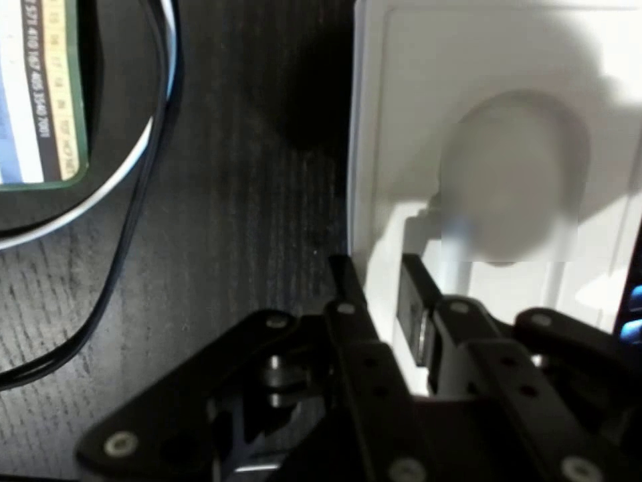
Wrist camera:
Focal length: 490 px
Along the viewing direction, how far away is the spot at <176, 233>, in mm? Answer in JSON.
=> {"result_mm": 194}
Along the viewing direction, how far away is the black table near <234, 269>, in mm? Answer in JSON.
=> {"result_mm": 207}
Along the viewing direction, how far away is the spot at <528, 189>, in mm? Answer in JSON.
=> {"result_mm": 175}
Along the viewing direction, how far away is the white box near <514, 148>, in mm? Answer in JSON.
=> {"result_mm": 169}
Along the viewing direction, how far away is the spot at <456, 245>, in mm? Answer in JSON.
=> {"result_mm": 178}
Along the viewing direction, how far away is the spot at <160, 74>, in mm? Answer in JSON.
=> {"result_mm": 170}
